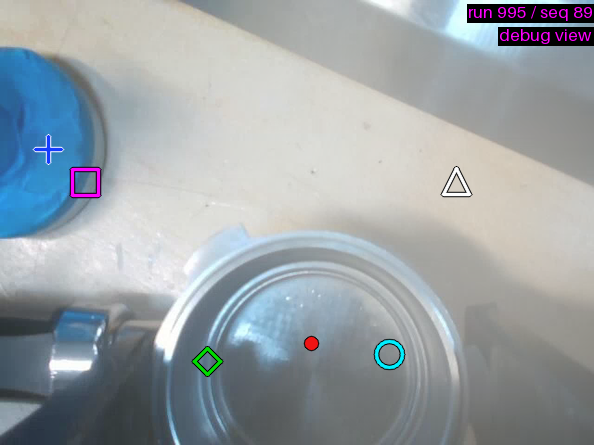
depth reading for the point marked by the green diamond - 0.11 m
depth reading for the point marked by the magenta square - 0.15 m
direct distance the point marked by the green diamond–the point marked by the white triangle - 0.07 m
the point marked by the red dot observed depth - 0.12 m
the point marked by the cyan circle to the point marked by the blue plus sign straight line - 0.10 m
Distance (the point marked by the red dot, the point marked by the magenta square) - 0.08 m
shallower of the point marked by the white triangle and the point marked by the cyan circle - The point marked by the cyan circle
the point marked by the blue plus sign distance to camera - 0.14 m
